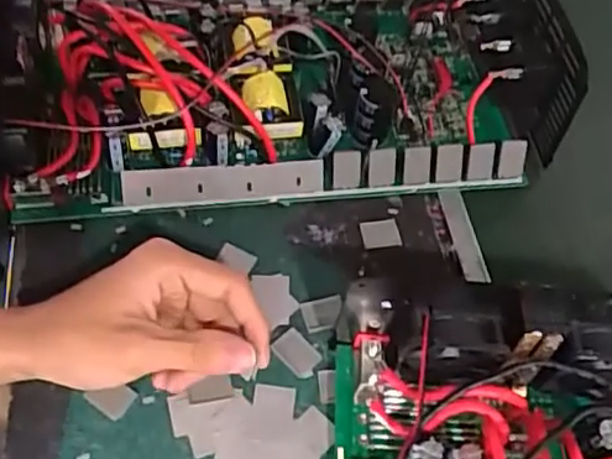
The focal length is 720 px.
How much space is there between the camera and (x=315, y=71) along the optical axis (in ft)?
1.63

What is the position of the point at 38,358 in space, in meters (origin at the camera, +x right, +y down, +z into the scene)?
(-0.128, 0.061, 0.345)

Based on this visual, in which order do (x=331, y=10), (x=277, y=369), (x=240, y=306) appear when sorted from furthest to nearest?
(x=331, y=10) → (x=277, y=369) → (x=240, y=306)

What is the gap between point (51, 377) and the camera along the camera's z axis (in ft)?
1.14

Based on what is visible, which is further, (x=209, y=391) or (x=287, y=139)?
(x=287, y=139)

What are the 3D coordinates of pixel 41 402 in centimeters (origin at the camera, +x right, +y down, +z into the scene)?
(-13.9, 9.1, 38.0)

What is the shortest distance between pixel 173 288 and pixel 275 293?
8.9 cm

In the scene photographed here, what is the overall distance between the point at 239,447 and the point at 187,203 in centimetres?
15.4

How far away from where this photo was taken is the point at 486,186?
0.49m

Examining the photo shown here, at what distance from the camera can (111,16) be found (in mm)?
448

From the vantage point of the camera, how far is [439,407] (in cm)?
34.9

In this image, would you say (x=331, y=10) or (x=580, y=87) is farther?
(x=331, y=10)

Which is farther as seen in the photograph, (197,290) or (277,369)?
(277,369)

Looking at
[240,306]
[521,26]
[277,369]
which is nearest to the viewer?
[240,306]

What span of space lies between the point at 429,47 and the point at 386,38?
0.112ft

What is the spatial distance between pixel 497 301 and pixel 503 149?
165 mm

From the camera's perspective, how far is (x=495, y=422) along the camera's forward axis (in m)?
0.34

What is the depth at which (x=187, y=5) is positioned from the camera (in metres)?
0.50

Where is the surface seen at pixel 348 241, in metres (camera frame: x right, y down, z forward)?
(0.026, 0.008, 0.452)

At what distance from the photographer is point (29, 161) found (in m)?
0.43

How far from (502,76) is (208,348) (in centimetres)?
26.9

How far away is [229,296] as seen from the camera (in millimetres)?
354

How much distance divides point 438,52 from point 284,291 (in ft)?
0.79
